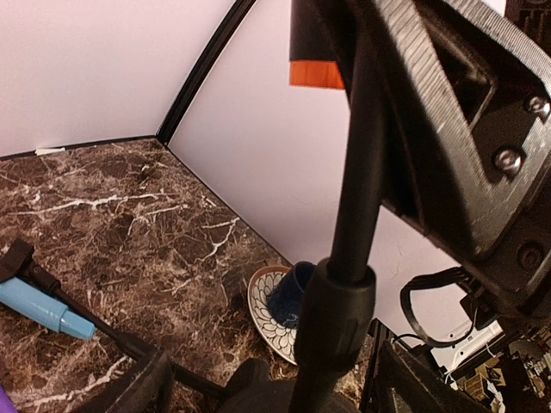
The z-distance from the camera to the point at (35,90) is 14 in.
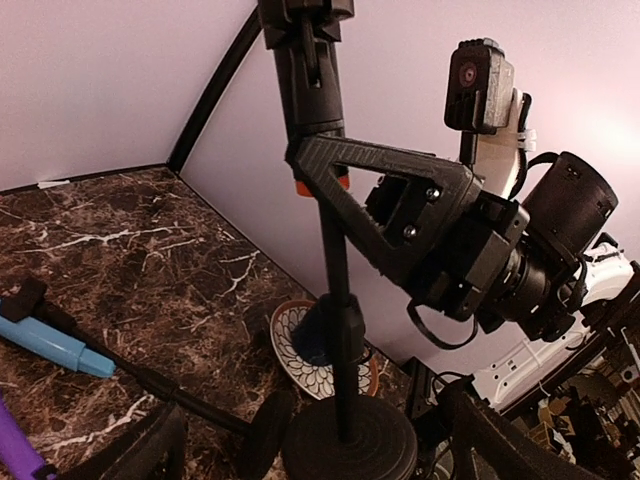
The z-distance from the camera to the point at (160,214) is 23 in.
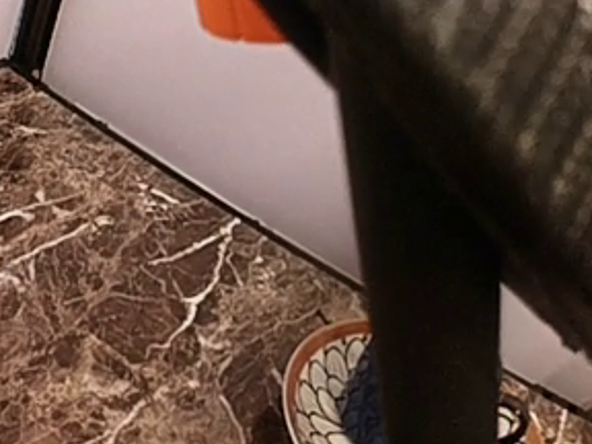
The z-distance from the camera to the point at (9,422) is 15 in.
